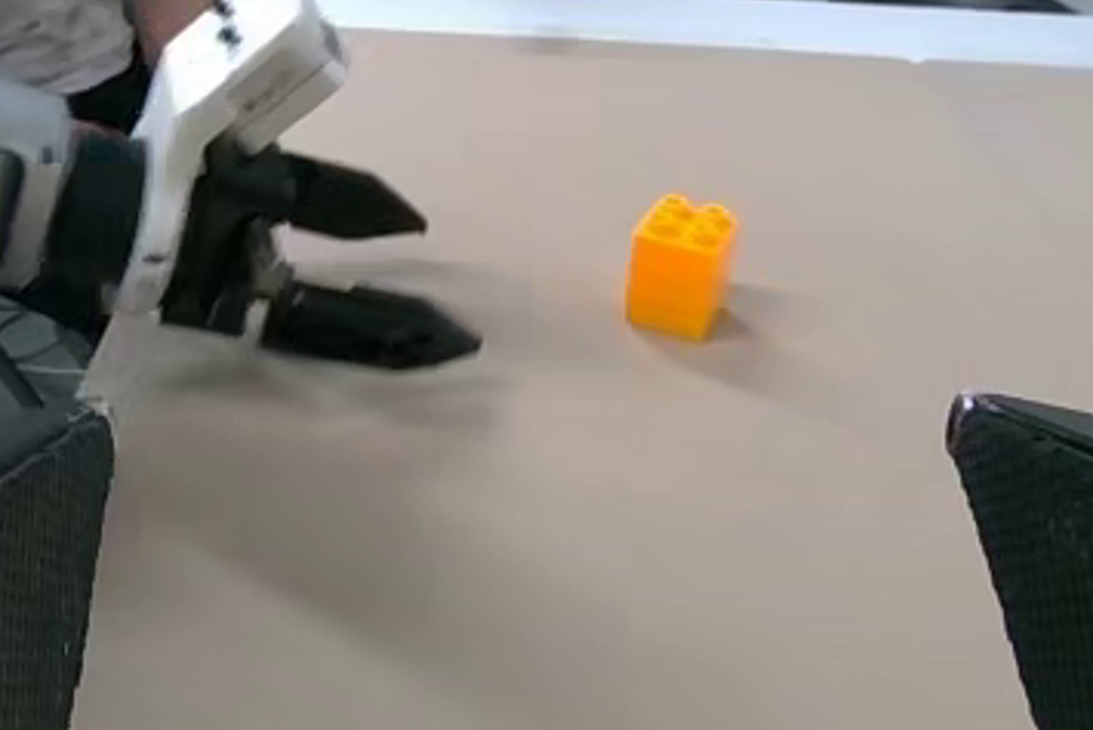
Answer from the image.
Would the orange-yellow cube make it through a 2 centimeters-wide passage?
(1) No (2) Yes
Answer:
1
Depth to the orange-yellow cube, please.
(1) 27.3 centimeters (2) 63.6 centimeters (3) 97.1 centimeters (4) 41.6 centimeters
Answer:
4
